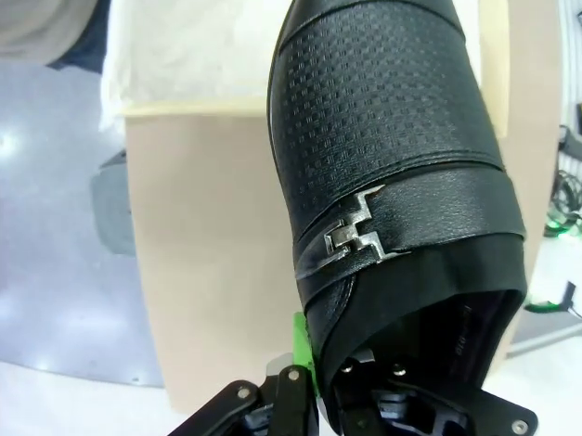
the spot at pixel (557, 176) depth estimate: 526 mm.
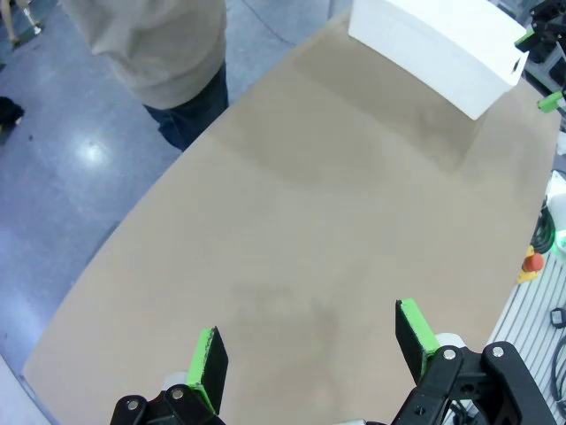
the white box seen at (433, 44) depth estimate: 482 mm.
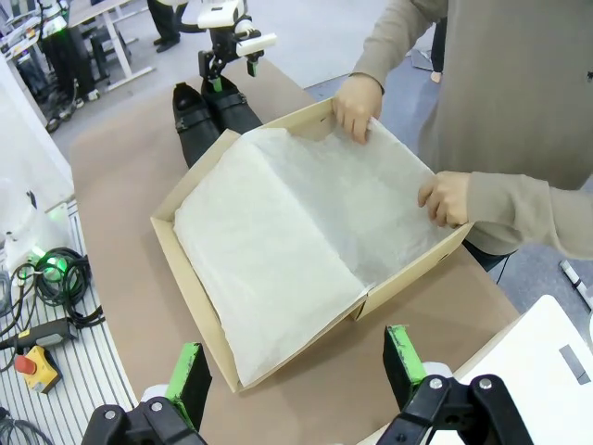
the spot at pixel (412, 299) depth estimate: 473 mm.
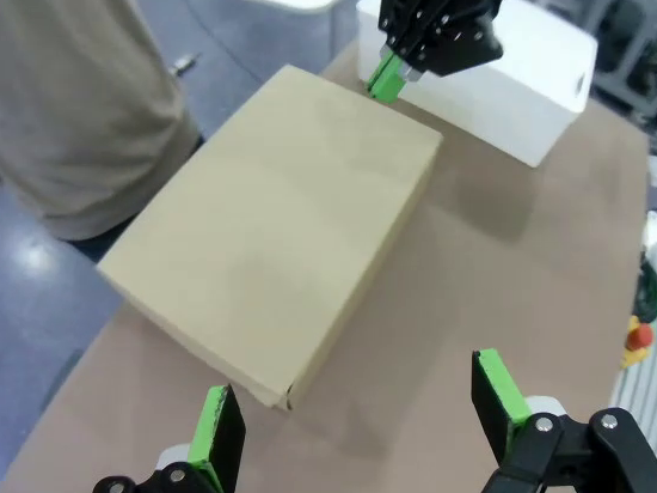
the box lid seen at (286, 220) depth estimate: 421 mm.
